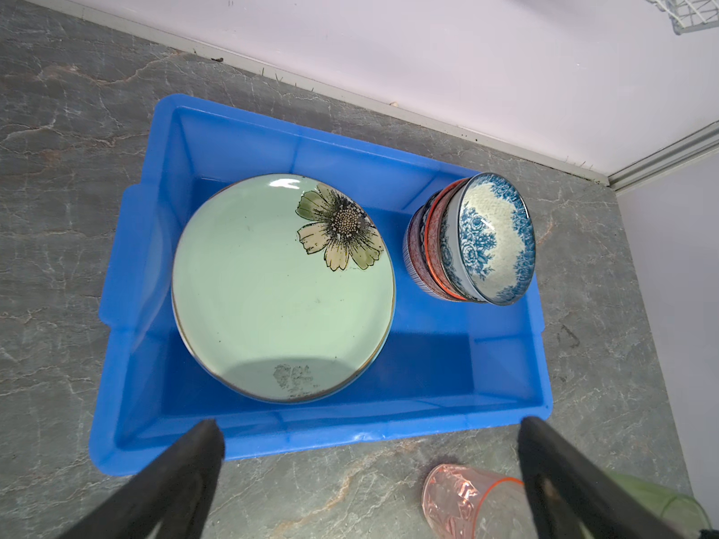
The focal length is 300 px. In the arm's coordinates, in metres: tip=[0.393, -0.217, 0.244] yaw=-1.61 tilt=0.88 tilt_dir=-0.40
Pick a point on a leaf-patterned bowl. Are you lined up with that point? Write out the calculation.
Leaf-patterned bowl: at (488, 232)
Spot straight below the gripper: (276, 404)
Gap right in the picture ≈ 0.209 m
Gap up in the picture ≈ 0.160 m
Picture right, in the arm's axes = (cos(yaw), sin(yaw)) = (cos(-1.61), sin(-1.61)) = (-0.039, -0.999)
Picture up, in the arm's axes = (-sin(yaw), cos(yaw)) = (0.999, -0.039)
Move = gap right × picture right + gap up × picture up = 0.209 × (-0.039, -0.999) + 0.160 × (0.999, -0.039) = (0.152, -0.215) m
Target = tip + move = (0.393, -0.217) + (0.152, -0.215) = (0.545, -0.432) m
Length of the move = √(0.152² + (-0.215)²) = 0.263 m
Lined up (within 0.02 m)? 0.263 ≥ 0.02, so no
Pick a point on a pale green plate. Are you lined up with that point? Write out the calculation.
Pale green plate: at (284, 272)
Spot straight below the gripper: (276, 404)
Gap right in the picture ≈ 0.000 m
Gap up in the picture ≈ 0.110 m
Picture right, in the arm's axes = (cos(yaw), sin(yaw)) = (cos(-1.61), sin(-1.61)) = (-0.039, -0.999)
Picture up, in the arm's axes = (-sin(yaw), cos(yaw)) = (0.999, -0.039)
Move = gap right × picture right + gap up × picture up = 0.000 × (-0.039, -0.999) + 0.110 × (0.999, -0.039) = (0.110, -0.004) m
Target = tip + move = (0.393, -0.217) + (0.110, -0.004) = (0.503, -0.221) m
Length of the move = √(0.110² + (-0.004)²) = 0.110 m
Lined up (within 0.02 m)? 0.110 ≥ 0.02, so no
